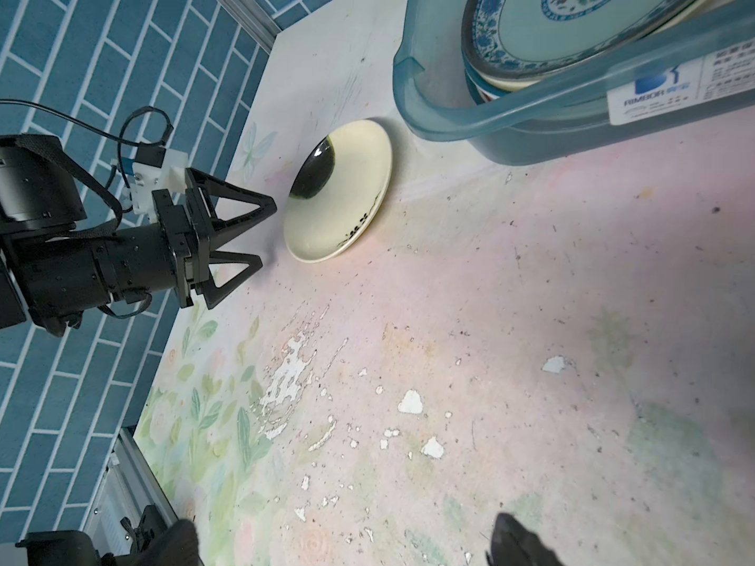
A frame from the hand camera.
forward reach from the jaw tips to the blue-patterned plate near (x=524, y=38): 22 cm
the translucent teal plastic bin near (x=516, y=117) forward distance from tips along the gripper's axis: 15 cm
lateral move to align with the translucent teal plastic bin: Right: 10 cm
L/R of the blue-patterned plate near (x=524, y=38) w.r.t. gripper: Right
